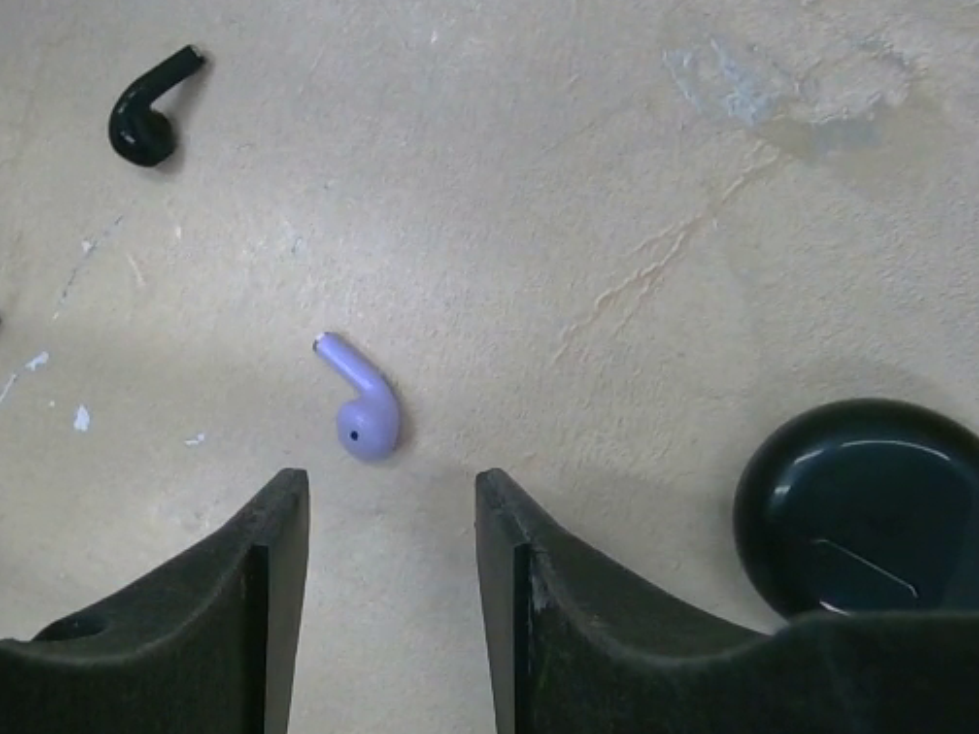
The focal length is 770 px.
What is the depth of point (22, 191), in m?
0.214
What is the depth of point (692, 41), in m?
0.161
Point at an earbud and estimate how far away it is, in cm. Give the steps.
Position in the image: (140, 133)
Edge pixels: (133, 161), (168, 58)
Size in the image = √((168 - 133)² + (161 - 58)²) = 109 px
True size ≈ 2.7 cm
Depth = focal length · true size / size in the image = 770 · 2.7 / 109 = 19.1 cm
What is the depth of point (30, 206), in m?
0.214
